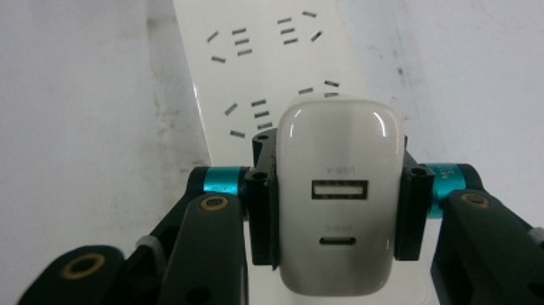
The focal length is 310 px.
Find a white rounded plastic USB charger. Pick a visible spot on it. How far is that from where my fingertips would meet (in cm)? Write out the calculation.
Where the fingertips would meet: pixel (325, 188), depth ≈ 11.2 cm
White rounded plastic USB charger: pixel (336, 195), depth ≈ 8.9 cm
Forward = object depth − fingertip depth = 8.9 − 11.2 = -2.3 cm
Right of the fingertips ≈ 0.1 cm
Down from the fingertips ≈ 0.1 cm
Straight-line distance = √(forward² + right² + down²) = √((-2.3)² + 0.1² + 0.1²) = 2.3 cm
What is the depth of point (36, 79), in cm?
18.8
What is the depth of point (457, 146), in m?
0.19
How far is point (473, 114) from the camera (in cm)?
19.5
